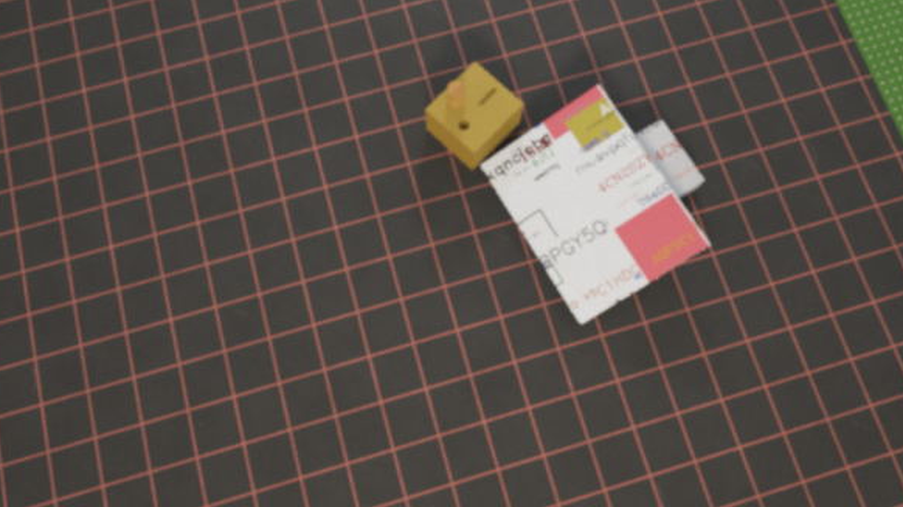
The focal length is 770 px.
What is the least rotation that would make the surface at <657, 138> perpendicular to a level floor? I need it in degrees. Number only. 90
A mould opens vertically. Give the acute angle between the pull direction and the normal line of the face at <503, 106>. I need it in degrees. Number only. 1
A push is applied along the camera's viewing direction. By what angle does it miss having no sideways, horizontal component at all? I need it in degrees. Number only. 11
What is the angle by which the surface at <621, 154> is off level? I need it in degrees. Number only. 20
